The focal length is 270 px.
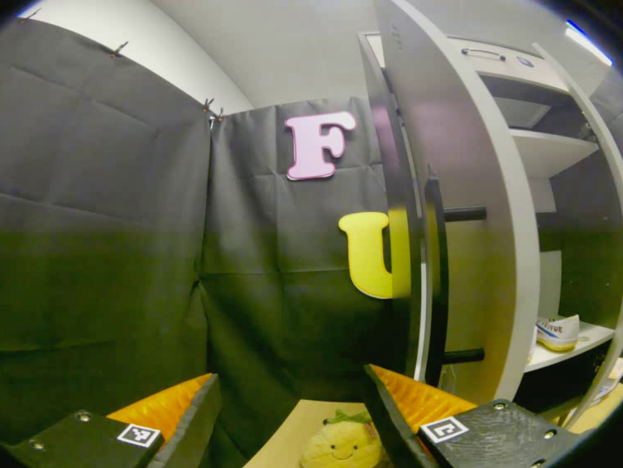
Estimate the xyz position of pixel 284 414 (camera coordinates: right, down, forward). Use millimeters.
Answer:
(-92, 837, 846)

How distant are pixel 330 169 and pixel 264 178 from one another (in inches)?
10.77

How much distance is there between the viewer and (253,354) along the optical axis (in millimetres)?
902

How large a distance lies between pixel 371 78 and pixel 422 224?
397 mm

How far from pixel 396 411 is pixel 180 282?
3.035 feet

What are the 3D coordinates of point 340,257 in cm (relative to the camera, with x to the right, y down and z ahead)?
(10.5, 9.4, 94.3)

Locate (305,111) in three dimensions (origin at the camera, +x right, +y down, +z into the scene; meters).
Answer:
(-0.015, -0.647, 1.112)

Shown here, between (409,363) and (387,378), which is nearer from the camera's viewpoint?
(387,378)

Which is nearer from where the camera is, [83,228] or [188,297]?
[83,228]

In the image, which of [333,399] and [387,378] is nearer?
[387,378]

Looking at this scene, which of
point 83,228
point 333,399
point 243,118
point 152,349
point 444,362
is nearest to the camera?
point 444,362

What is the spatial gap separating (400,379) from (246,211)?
3.218ft

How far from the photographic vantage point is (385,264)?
2.917ft

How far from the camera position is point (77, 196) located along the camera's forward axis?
497mm

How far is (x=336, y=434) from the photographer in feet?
1.44

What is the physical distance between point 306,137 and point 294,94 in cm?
201.4

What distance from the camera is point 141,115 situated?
727 mm

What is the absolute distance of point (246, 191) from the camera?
3.446 ft

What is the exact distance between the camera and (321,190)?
1.02 metres

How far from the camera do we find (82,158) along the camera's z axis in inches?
19.91

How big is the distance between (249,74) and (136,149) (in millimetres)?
2112

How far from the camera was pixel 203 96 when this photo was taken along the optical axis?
1724 mm

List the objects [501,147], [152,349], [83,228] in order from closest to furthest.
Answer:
[501,147], [83,228], [152,349]
